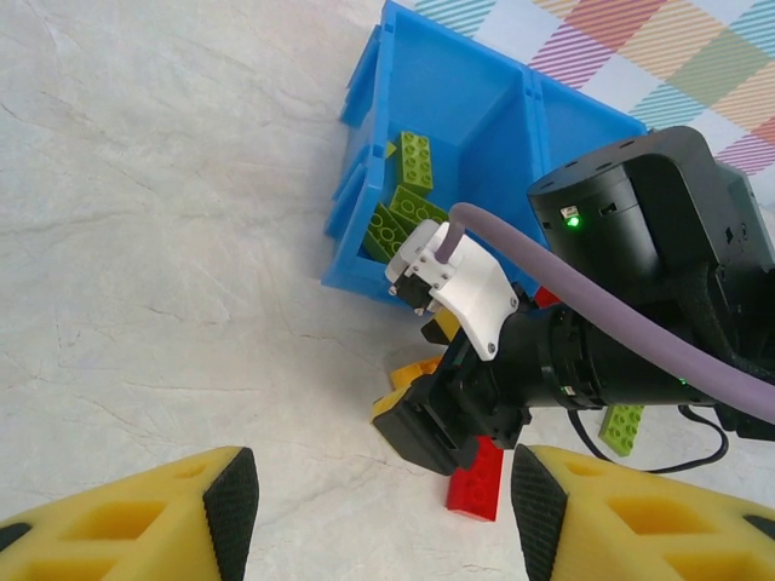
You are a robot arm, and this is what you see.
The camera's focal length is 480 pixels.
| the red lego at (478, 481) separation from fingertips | 298 millimeters. |
